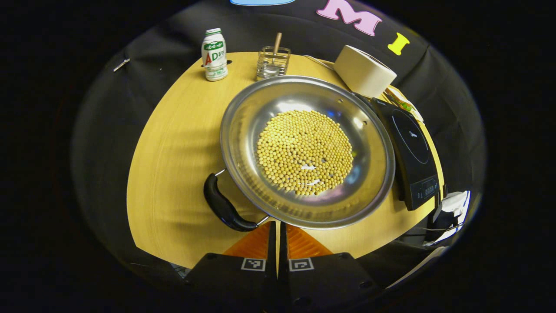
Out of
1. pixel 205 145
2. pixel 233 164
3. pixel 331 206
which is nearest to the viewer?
pixel 233 164

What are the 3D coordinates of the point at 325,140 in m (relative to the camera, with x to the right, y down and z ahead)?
(0.080, -0.040, 0.242)

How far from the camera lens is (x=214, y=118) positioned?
0.836 ft

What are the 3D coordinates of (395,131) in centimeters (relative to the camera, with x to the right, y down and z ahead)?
(29.3, -8.3, 25.9)

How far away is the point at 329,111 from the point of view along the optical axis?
25.9 cm

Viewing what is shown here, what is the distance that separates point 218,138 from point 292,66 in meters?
0.428

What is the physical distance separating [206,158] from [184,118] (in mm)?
130

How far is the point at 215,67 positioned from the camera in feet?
0.848

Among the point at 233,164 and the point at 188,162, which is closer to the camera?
the point at 233,164

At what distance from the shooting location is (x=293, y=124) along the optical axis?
243 mm

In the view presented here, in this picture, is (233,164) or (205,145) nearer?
(233,164)

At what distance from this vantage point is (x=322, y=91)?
0.235 meters

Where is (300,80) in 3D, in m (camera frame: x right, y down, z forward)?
(0.036, -0.164, 0.215)

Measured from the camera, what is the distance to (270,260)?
6.9cm

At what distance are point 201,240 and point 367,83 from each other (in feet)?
1.955

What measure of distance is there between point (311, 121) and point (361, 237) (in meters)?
0.276

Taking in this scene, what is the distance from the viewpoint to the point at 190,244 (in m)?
0.145

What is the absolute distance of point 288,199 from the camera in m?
0.189

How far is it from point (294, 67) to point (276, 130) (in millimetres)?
391

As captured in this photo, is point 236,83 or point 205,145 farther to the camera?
point 236,83

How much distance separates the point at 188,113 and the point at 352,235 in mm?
438

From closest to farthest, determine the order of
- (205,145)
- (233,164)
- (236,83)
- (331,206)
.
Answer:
(233,164) < (331,206) < (205,145) < (236,83)

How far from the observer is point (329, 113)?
26.1cm
